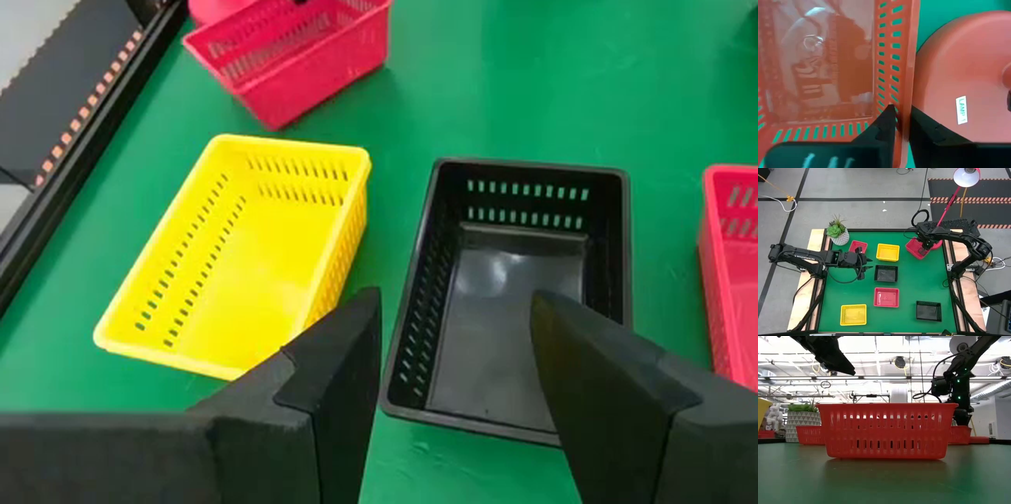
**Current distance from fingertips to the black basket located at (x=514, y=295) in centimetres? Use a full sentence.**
Measured at the fingertips, my distance to the black basket located at (x=514, y=295) is 20.4 centimetres.

